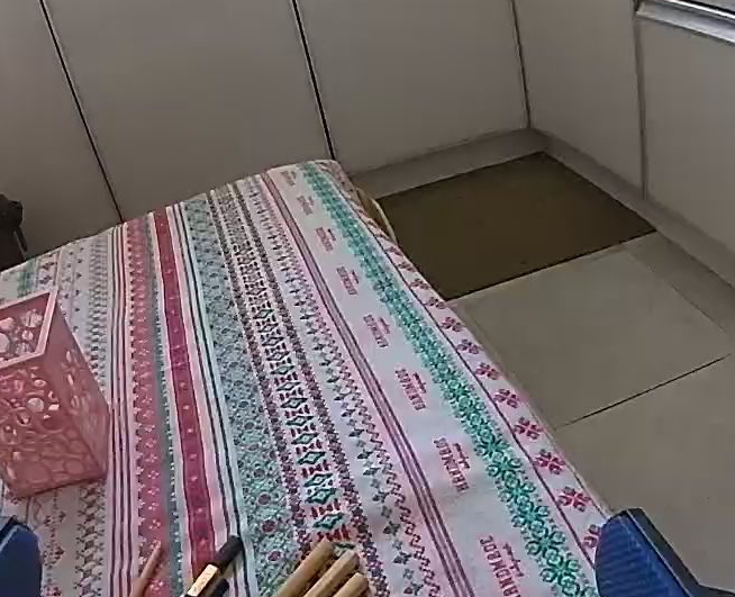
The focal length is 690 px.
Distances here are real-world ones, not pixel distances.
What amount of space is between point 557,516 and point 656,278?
76.5 centimetres

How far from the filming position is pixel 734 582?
1.832 ft

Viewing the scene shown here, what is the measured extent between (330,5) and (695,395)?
2.760 ft

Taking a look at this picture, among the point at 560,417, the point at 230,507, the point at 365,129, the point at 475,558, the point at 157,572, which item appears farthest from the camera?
the point at 365,129

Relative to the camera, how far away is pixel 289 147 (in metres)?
1.23

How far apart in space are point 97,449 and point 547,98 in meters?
1.08

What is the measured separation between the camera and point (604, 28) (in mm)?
954

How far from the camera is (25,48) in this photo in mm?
995

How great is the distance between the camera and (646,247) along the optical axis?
3.435ft

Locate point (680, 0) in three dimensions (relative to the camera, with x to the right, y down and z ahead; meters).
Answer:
(0.401, -0.379, 0.759)

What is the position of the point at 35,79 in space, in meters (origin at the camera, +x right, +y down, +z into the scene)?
(-0.549, -0.375, 1.026)

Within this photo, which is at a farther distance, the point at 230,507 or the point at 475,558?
the point at 230,507

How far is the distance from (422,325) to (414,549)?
184mm

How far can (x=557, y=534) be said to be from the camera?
11.78 inches

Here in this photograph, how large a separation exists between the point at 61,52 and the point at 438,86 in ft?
2.22

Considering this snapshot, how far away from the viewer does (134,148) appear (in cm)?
114.0

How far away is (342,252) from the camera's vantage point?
0.56 m

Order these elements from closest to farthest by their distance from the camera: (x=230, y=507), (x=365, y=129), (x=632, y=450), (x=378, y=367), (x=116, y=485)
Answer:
(x=230, y=507) < (x=116, y=485) < (x=378, y=367) < (x=632, y=450) < (x=365, y=129)

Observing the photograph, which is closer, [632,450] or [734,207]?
[632,450]

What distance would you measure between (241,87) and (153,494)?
0.91 metres

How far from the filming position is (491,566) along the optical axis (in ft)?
0.97

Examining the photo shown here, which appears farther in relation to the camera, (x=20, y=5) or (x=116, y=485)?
(x=20, y=5)

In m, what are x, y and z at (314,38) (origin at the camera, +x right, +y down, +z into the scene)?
(-0.087, -0.449, 1.137)
